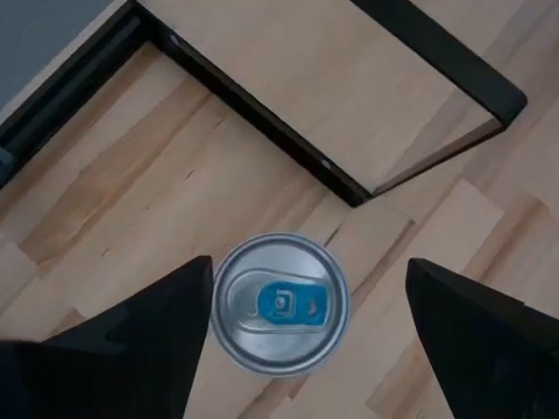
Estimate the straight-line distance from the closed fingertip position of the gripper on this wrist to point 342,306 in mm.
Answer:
29

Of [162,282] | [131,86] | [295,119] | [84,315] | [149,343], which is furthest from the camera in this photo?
[131,86]

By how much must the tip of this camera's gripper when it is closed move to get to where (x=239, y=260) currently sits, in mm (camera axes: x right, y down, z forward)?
(-26, -3, 22)

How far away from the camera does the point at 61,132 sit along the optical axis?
274 mm

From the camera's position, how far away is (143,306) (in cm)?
7.0

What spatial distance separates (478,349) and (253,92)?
20.0cm

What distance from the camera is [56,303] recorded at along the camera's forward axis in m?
0.259

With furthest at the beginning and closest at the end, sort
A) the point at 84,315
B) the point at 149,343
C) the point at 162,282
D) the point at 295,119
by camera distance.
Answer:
the point at 84,315, the point at 295,119, the point at 162,282, the point at 149,343

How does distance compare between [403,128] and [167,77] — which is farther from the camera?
[167,77]

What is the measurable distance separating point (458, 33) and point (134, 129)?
0.773 feet

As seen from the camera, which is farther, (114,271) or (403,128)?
(114,271)

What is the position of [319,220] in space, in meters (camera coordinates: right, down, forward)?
(0.029, 0.008, 0.275)

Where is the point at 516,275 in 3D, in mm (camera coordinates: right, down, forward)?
(177, 49, 276)

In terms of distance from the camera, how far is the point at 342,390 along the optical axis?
0.260 metres

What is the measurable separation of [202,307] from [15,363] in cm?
5.6

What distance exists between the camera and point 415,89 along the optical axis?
24.4 cm

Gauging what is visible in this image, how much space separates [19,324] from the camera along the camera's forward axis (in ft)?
0.841

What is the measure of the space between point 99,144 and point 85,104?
0.108 feet

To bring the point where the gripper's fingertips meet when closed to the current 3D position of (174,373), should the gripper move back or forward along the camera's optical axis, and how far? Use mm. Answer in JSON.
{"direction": "back", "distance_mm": 36}

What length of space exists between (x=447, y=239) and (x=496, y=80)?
0.651 feet

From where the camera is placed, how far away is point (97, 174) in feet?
0.893

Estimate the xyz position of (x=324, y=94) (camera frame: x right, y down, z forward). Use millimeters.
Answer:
(29, -73, 241)

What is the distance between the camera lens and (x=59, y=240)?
0.265 m

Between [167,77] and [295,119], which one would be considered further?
[167,77]

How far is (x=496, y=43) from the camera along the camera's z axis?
300 mm

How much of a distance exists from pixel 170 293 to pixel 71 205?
0.230 m

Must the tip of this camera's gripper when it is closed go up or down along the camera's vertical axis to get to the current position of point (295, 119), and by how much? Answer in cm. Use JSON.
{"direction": "up", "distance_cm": 7.7}
